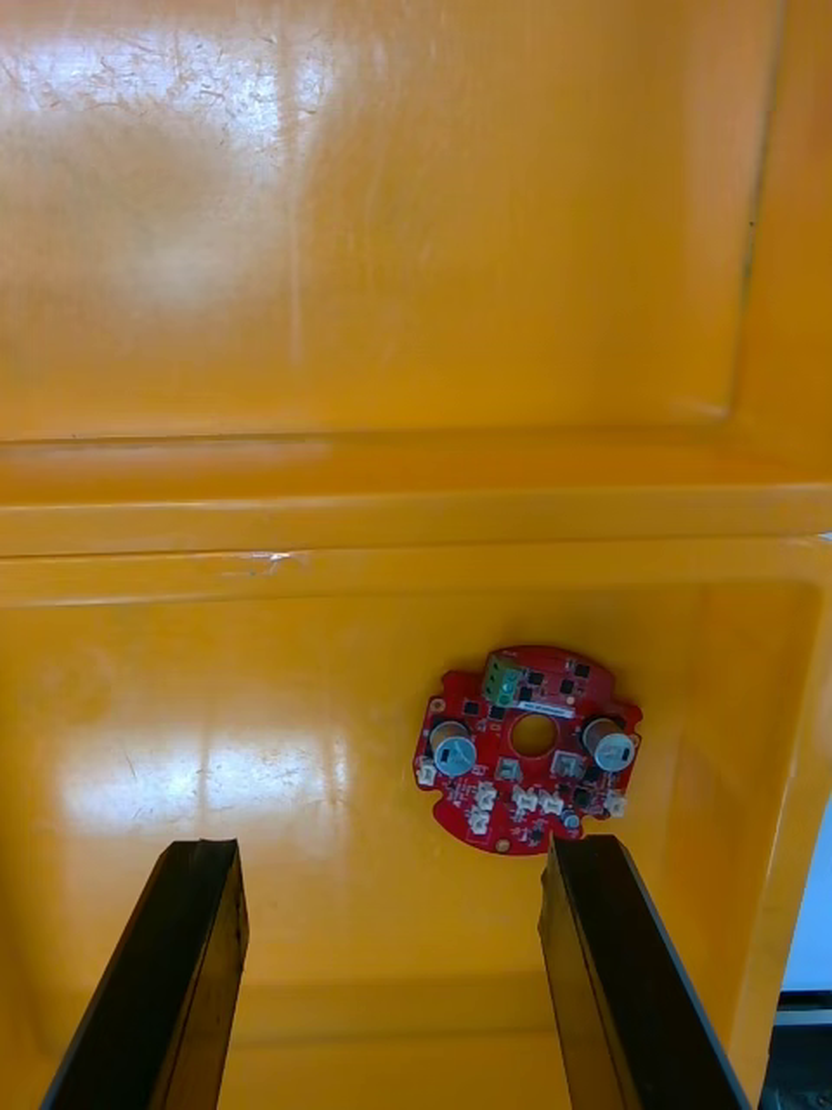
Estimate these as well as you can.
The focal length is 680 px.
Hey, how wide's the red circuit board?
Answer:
Maybe 8.8 centimeters.
